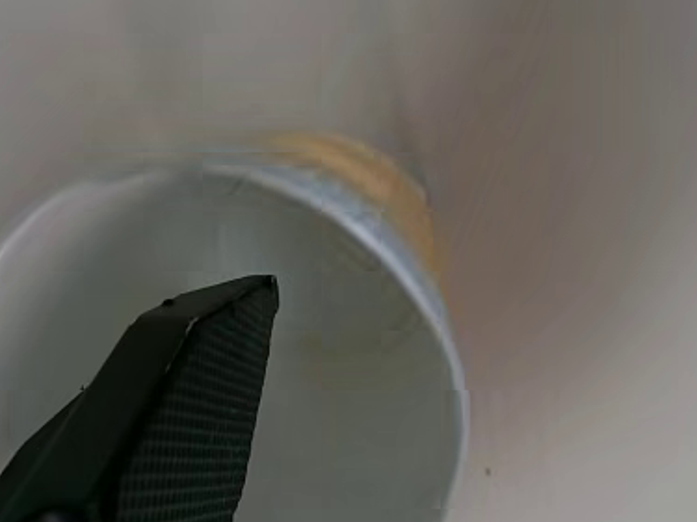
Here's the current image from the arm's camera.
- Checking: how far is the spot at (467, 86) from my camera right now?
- Around 16.6 centimetres.
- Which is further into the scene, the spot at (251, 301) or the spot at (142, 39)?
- The spot at (142, 39).
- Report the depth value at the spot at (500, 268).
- Around 17.8 centimetres.
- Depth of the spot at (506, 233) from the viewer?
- Around 17.5 centimetres.
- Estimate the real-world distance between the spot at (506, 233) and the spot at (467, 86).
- Around 3.6 centimetres.
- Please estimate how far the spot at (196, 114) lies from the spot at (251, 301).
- Around 9.4 centimetres.
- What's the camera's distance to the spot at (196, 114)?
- Around 17.7 centimetres.
